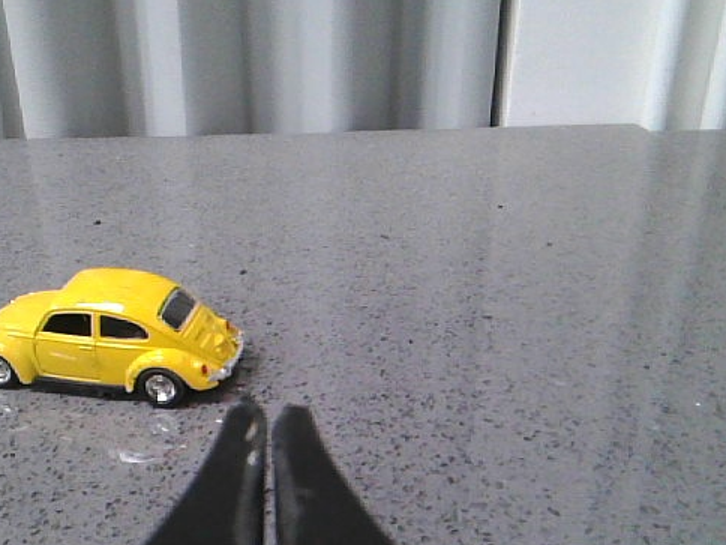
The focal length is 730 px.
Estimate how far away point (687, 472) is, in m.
0.243
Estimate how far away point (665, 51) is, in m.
0.599
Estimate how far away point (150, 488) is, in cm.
24.3
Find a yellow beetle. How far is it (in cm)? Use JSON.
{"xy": [120, 326], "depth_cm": 28.0}
